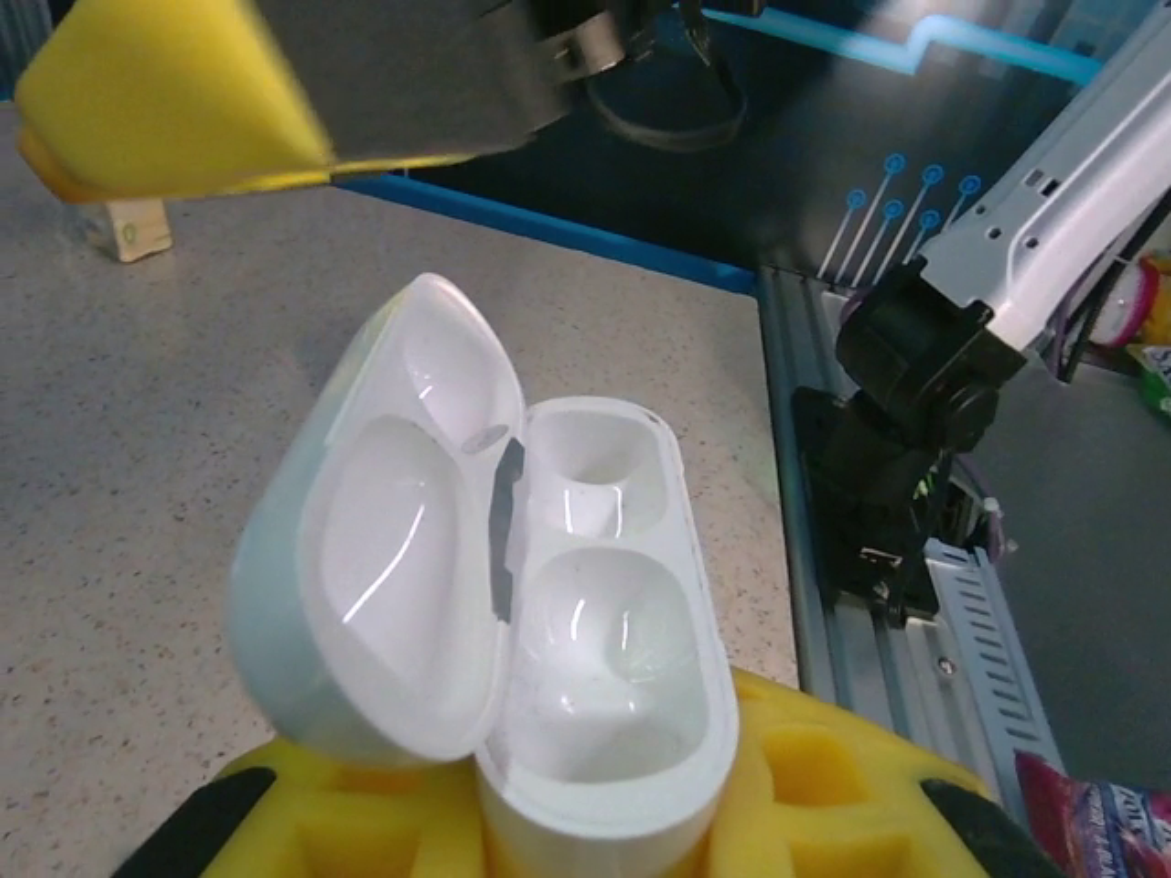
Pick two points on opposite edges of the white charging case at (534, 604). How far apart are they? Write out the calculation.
Real span ≈ 4.2 cm
Edges: (282, 461), (737, 720)
Apparent span = √((737 − 282)² + (720 − 461)²) = 524 px
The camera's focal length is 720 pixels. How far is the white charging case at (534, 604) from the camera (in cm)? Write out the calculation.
Distance from the camera = focal length × real span ÷ apparent span = 720 × 4.2 ÷ 524 = 5.8 cm
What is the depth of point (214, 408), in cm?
41.0
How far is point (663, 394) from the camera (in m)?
0.516
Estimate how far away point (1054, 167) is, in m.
0.343
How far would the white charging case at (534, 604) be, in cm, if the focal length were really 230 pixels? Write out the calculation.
Distance from the camera = focal length × real span ÷ apparent span = 230 × 4.2 ÷ 524 = 1.8 cm
